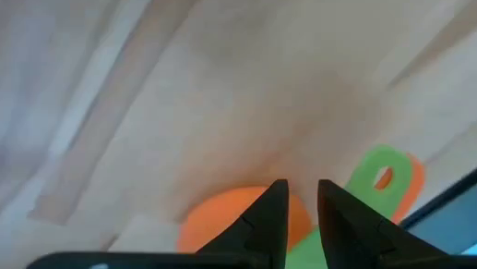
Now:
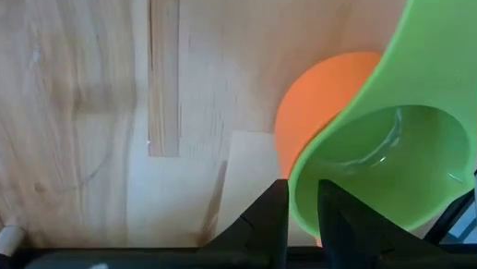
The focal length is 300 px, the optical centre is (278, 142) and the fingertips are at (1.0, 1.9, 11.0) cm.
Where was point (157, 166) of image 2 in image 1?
[34, 228]
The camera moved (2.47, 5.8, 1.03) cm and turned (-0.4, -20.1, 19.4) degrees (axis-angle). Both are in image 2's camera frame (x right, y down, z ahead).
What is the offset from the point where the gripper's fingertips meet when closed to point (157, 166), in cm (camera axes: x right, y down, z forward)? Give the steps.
Same point in image 1: (34, 228)
Lens distortion: small
Without the rotation = (34, 228) rotated by (0.4, 20.1, -19.4) degrees = (206, 259)
Disparity in y = 259 - 166 = 93 px
Pixels from centre = 259 - 142 = 117 px
Depth = (focal length × move down - pixels from centre × move ahead) / disparity = (300 × 5.8 - 117 × 1.03) / 93 = (1740 - 120.51) / 93 = 1619.49 / 93 = 17.4 cm
Right of the camera = (x - centre x) × depth / focal length = (157 - 278) × 17.4 / 300 = -7.0 cm
Down from the camera = (y - centre y) × depth / focal length = (166 - 142) × 17.4 / 300 = 1.4 cm
From the fingertips = (right, down, depth) - fingertips = (-7.0, 1.4, 17.4) - (1.0, 1.9, 11.0) = (-8.0, -0.5, 6.4) cm
Between the fingers? no
